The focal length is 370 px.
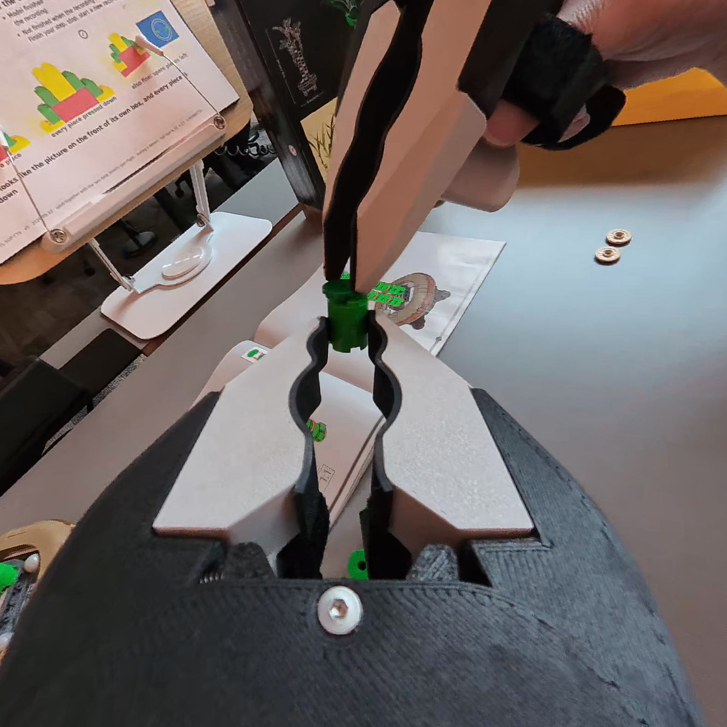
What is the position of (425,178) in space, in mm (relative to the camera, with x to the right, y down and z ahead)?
(18, -55, 109)

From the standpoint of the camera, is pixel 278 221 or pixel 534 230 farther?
pixel 278 221

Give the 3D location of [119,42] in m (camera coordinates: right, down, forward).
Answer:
(-0.224, -0.293, 0.320)

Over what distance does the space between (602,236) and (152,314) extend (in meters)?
0.479

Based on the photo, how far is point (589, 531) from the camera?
0.215 ft

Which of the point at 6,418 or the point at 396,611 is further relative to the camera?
the point at 6,418

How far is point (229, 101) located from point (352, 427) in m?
0.368

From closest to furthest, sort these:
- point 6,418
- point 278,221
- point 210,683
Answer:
point 210,683, point 6,418, point 278,221

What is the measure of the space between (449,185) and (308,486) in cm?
10.5

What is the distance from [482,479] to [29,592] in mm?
292

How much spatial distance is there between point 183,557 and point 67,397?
0.430 m

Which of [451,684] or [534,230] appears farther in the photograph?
[534,230]

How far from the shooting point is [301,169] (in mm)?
402

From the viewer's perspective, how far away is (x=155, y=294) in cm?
46.8

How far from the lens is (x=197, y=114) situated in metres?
0.363

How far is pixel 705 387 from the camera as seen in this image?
23.0 centimetres

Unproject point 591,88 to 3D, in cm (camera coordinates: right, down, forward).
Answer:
(7.1, -8.6, 11.6)

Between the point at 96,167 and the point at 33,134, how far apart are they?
46 millimetres

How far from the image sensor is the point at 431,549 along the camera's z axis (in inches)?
2.43

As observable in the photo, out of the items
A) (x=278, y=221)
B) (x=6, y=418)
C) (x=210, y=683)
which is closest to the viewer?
(x=210, y=683)

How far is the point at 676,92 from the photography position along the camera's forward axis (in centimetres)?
36.1

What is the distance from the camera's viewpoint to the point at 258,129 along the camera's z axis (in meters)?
2.787

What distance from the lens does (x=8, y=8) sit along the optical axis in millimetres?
274
